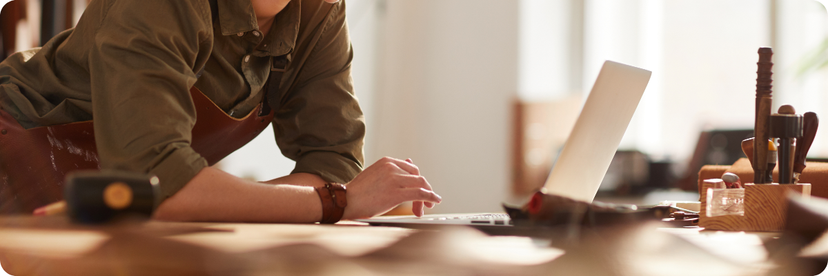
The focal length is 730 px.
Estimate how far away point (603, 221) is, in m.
0.706
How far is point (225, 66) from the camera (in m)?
1.141
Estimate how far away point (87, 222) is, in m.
0.615
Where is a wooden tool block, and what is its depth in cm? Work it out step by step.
Location: (754, 208)
Endpoints: (699, 222), (810, 194)
Apparent size = sqrt((810 - 699)^2 + (222 - 194)^2) = 114 px
Actual size: about 13.8 cm
Depth = focal length * actual size / apparent size = 730 * 13.8 / 114 = 88.4 cm
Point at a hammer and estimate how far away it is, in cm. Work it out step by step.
Location: (105, 197)
Endpoints: (36, 209), (158, 190)
Apparent size = sqrt((158 - 36)^2 + (209 - 190)^2) = 123 px
Actual size: about 10.4 cm
Depth = focal length * actual size / apparent size = 730 * 10.4 / 123 = 61.7 cm
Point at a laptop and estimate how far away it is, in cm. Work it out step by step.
Location: (575, 150)
Endpoints: (374, 225), (650, 73)
Apparent size = sqrt((650 - 374)^2 + (225 - 73)^2) = 315 px
Actual size: about 39.8 cm
Depth = focal length * actual size / apparent size = 730 * 39.8 / 315 = 92.2 cm
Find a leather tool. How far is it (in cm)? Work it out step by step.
Location: (762, 115)
Endpoints: (759, 183), (764, 47)
Apparent size = sqrt((764 - 759)^2 + (183 - 47)^2) = 136 px
Actual size: about 17.2 cm
Depth = focal length * actual size / apparent size = 730 * 17.2 / 136 = 92.3 cm
